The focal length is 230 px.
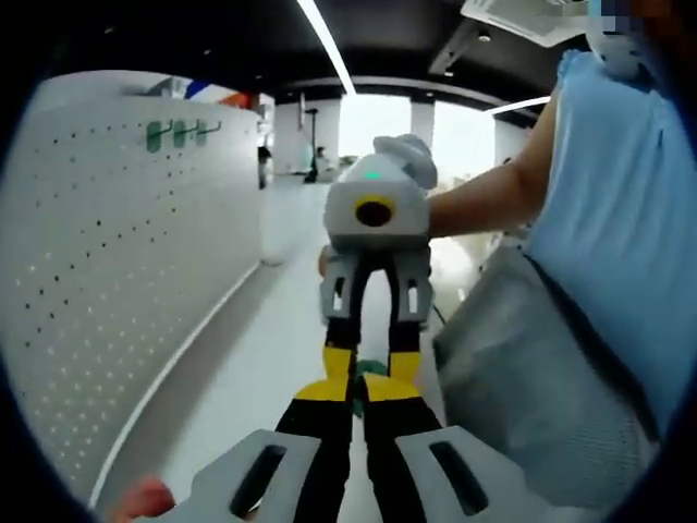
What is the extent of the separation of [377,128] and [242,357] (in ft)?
17.81

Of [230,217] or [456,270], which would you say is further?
[456,270]

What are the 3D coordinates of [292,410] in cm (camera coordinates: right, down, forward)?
(-2.2, 5.2, 7.0)

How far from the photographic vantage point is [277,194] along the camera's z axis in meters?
1.47

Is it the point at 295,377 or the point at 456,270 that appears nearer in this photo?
the point at 295,377

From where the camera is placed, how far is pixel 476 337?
0.26m

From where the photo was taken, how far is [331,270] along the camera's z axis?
178 millimetres

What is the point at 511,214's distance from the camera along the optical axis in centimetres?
25.0

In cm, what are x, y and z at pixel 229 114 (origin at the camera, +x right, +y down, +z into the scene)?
(-23.3, -28.7, 32.2)

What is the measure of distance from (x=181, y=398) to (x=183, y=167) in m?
0.33

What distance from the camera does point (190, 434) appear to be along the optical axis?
0.17 meters

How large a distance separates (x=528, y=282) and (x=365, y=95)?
562.7 cm

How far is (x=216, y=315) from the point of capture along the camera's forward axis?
36.6cm

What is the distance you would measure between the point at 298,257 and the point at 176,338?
372 millimetres

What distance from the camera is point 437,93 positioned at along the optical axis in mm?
3897

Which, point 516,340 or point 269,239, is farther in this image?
point 269,239

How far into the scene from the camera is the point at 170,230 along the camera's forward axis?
0.25 metres
